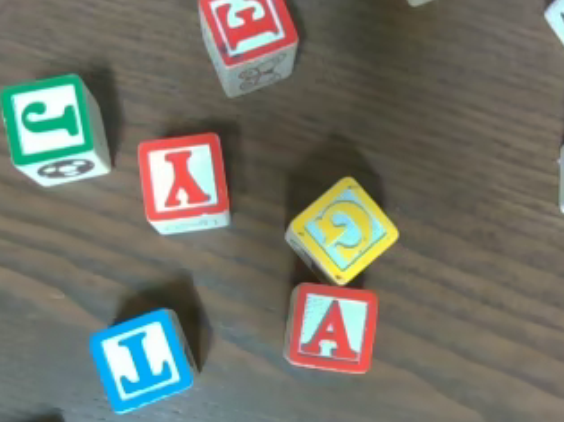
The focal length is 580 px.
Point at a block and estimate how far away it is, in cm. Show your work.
Pixel: (251, 36)
Opposite edges: (209, 50), (290, 18)
Size in the image = √((290 − 209)² + (50 − 18)²) = 87 px
Actual size ≈ 3.3 cm
Distance = focal length × actual size / size in the image = 580 × 3.3 / 87 = 22.0 cm
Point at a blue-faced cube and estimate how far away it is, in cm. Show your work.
Pixel: (140, 349)
Opposite edges: (101, 375), (187, 344)
Size in the image = √((187 − 101)² + (375 − 344)²) = 91 px
Actual size ≈ 3.2 cm
Distance = focal length × actual size / size in the image = 580 × 3.2 / 91 = 20.4 cm
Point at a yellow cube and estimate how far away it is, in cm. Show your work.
Pixel: (342, 231)
Opposite edges: (314, 203), (367, 263)
Size in the image = √((367 − 314)² + (263 − 203)²) = 80 px
Actual size ≈ 3.0 cm
Distance = focal length × actual size / size in the image = 580 × 3.0 / 80 = 21.8 cm
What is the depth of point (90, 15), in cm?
24.5
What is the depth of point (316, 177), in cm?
24.5
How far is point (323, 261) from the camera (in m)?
0.213
